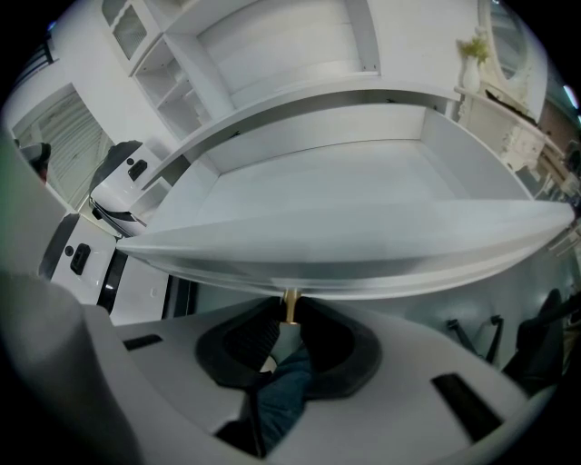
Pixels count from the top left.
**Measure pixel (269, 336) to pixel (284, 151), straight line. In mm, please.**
339

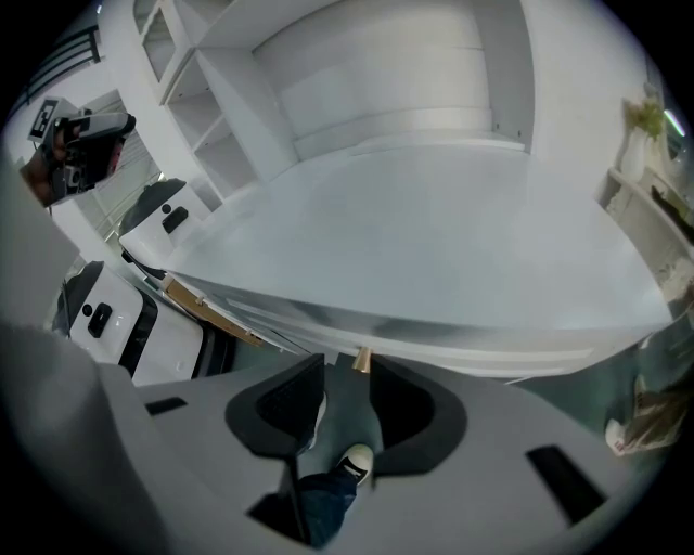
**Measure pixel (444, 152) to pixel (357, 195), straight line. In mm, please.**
207

